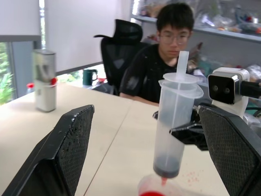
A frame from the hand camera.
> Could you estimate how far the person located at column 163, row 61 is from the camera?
The person located at column 163, row 61 appears at a camera distance of 88.0 centimetres.
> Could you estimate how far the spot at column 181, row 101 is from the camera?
The spot at column 181, row 101 appears at a camera distance of 18.7 centimetres.
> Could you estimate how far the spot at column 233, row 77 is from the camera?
The spot at column 233, row 77 appears at a camera distance of 19.8 centimetres.
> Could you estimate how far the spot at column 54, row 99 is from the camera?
The spot at column 54, row 99 appears at a camera distance of 54.2 centimetres.
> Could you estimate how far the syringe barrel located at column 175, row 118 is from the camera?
The syringe barrel located at column 175, row 118 appears at a camera distance of 19.6 centimetres.
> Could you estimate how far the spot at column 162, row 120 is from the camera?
The spot at column 162, row 120 appears at a camera distance of 20.7 centimetres.
